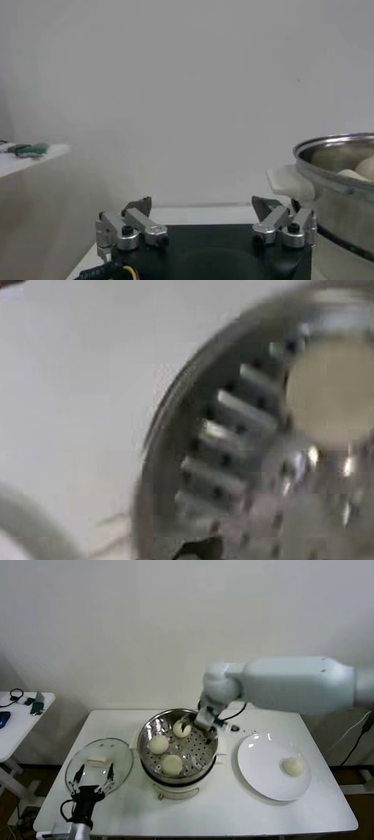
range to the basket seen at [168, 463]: 29.6 centimeters
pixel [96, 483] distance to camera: 45.8 centimeters
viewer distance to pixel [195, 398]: 30.2 centimeters
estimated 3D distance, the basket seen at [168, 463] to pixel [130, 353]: 18.6 centimeters
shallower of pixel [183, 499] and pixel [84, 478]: Pixel [183, 499]
